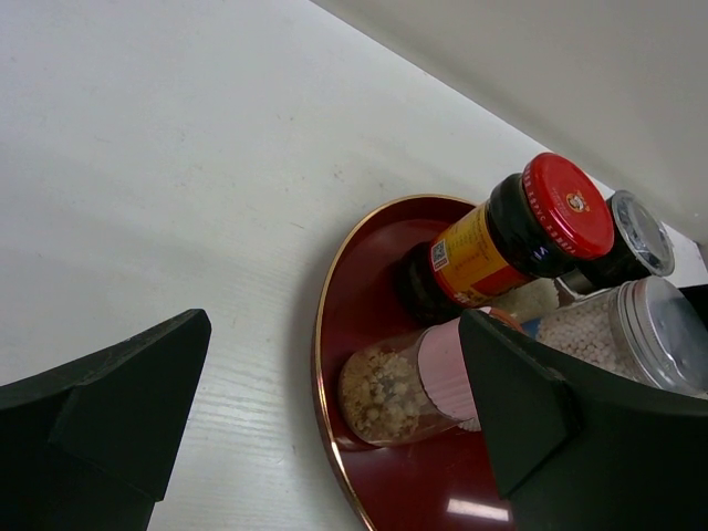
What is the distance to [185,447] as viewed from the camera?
8.54 inches

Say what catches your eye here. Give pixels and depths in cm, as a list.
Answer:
- red-capped bottle [531,227]: 22.7 cm
- pink-capped jar [409,382]: 21.9 cm

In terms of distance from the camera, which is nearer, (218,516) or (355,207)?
(218,516)

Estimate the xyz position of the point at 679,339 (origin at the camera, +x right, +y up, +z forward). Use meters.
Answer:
(0.153, -0.031, 0.196)

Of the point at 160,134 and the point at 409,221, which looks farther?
the point at 409,221

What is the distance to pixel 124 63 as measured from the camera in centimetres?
29.3

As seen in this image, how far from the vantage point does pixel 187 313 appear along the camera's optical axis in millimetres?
139

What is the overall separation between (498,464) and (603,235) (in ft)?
0.57

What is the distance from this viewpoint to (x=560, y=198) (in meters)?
0.23

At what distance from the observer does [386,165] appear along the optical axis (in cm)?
38.7

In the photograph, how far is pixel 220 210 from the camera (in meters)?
0.28

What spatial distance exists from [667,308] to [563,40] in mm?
396

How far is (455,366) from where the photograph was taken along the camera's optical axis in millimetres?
190

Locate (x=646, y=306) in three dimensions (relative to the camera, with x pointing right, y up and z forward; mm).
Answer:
(137, -16, 194)

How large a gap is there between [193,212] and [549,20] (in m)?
0.43

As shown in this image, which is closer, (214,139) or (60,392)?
(60,392)

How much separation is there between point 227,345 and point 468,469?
7.22 inches

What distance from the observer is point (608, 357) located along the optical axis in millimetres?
203
